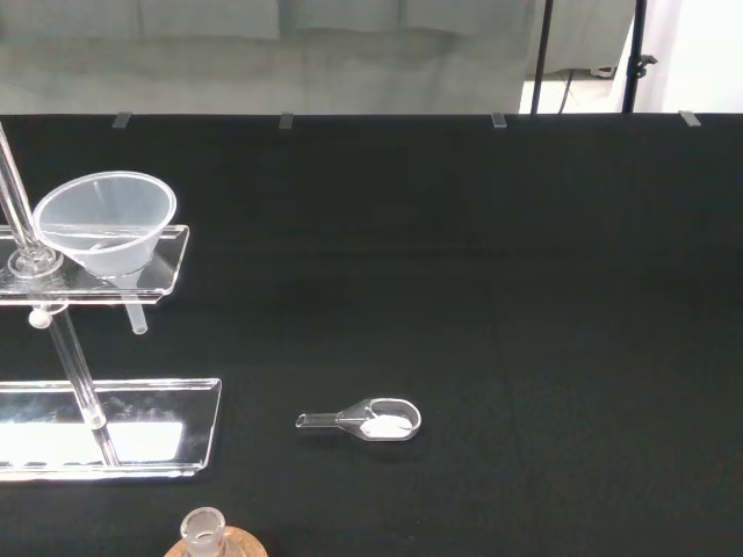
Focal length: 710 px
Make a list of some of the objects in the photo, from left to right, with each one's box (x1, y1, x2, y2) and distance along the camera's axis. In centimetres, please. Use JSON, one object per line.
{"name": "clear acrylic funnel stand", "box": [0, 125, 222, 482], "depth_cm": 49.0}
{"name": "white plastic funnel", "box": [34, 172, 176, 334], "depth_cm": 49.7}
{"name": "clear glass scoop", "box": [296, 398, 421, 441], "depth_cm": 60.7}

